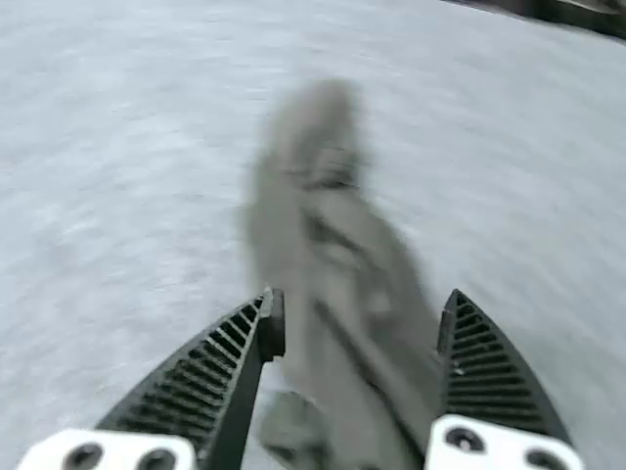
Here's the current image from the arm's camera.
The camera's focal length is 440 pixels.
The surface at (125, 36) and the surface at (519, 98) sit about 34.1 centimetres from each other.
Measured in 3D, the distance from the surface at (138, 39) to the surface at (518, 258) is 35.7 centimetres.
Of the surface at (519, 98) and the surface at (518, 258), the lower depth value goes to the surface at (518, 258).
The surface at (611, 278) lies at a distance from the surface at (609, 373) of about 6.6 centimetres.
